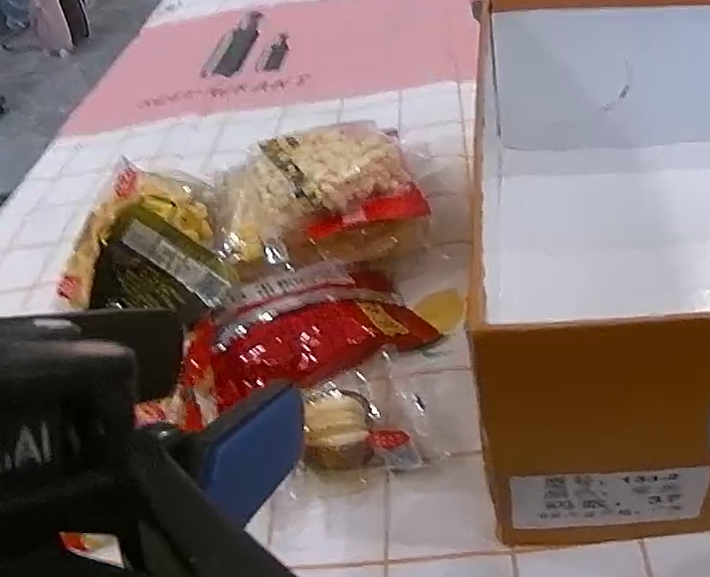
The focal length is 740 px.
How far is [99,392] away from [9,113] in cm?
190.5

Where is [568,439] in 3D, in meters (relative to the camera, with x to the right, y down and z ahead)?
(0.059, 0.044, 0.204)

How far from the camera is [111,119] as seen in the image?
61.0 cm

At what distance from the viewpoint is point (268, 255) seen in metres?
0.35

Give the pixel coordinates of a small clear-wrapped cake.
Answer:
(348, 426)

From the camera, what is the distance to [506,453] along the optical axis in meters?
0.21

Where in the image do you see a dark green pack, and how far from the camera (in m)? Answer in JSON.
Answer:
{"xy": [154, 267], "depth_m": 0.351}

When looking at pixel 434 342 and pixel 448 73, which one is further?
pixel 448 73

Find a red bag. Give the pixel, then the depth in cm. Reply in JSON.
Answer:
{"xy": [313, 341], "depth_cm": 32.4}

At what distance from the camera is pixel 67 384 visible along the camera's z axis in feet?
0.30

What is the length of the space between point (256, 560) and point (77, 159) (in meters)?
0.55

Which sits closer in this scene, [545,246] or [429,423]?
[429,423]

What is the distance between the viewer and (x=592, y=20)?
14.92 inches

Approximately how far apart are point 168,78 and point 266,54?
0.10 meters

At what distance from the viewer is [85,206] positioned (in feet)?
1.64

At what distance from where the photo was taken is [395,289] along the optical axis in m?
0.37

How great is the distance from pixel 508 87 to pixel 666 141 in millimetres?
105

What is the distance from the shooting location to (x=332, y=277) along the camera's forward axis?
0.35 meters

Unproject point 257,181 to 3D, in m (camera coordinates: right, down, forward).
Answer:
(-0.050, -0.053, 0.374)

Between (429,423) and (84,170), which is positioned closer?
(429,423)
